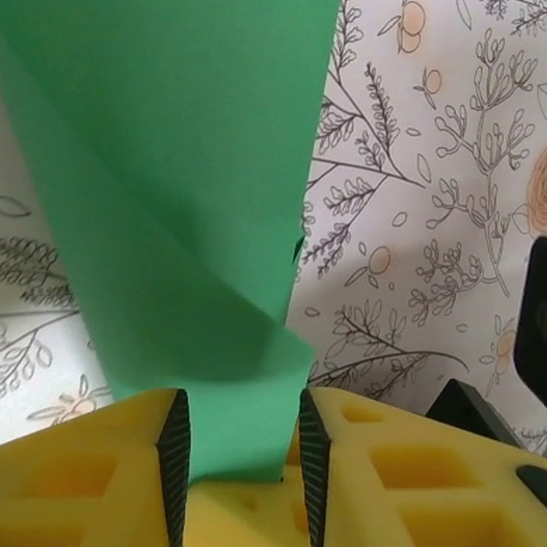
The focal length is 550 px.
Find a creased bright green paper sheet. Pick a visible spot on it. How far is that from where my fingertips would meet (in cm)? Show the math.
Where the fingertips would meet: at (245, 411), depth ≈ 9.4 cm
Creased bright green paper sheet: at (160, 66), depth ≈ 9.7 cm
Ahead = object depth − fingertip depth = 9.7 − 9.4 = 0.3 cm
Right of the fingertips ≈ -1.5 cm
Down from the fingertips ≈ -6.0 cm
Total distance = √(ahead² + right² + down²) = √(0.3² + (-1.5)² + (-6.0)²) = 6.2 cm
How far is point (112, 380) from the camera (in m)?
0.12
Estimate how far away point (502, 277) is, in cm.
20.7
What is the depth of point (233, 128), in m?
0.11
